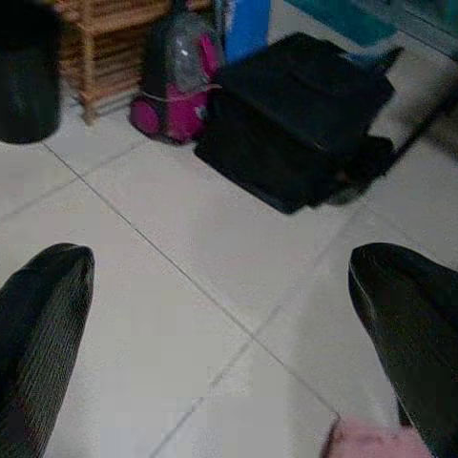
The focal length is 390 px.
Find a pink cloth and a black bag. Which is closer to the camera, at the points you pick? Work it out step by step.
Pink cloth: pixel (354, 438), depth ≈ 65.7 cm
Black bag: pixel (294, 109), depth ≈ 90.3 cm
Depths: 65.7 < 90.3
Answer: pink cloth
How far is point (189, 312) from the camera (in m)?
0.801
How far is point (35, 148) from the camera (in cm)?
95.5
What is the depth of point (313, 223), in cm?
100.2
